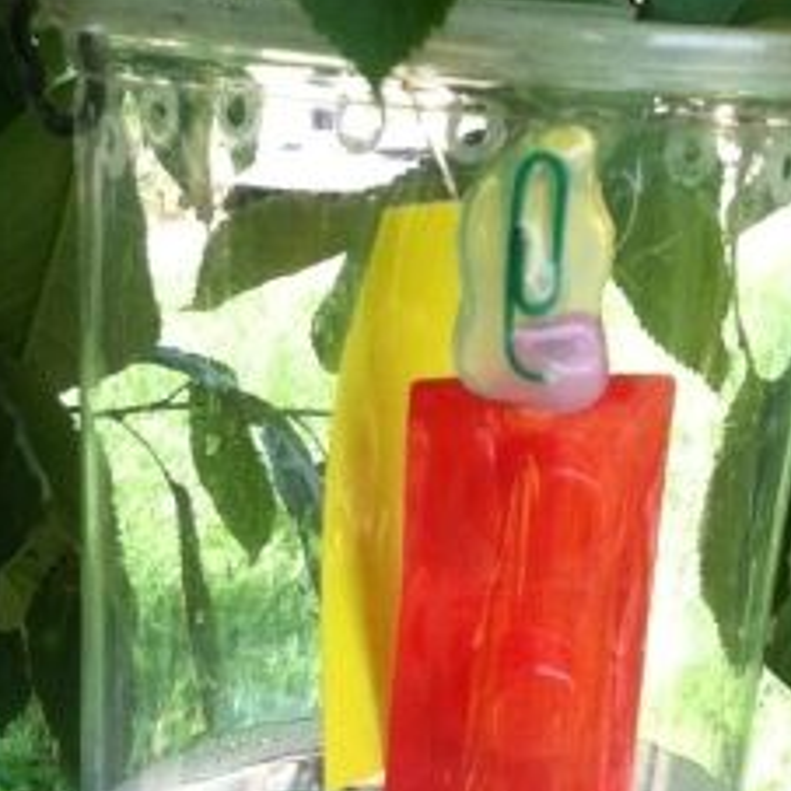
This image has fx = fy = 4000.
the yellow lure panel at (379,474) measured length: 8.3 cm
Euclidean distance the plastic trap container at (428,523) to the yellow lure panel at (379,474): 1.9 cm
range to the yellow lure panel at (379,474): 56.3 cm
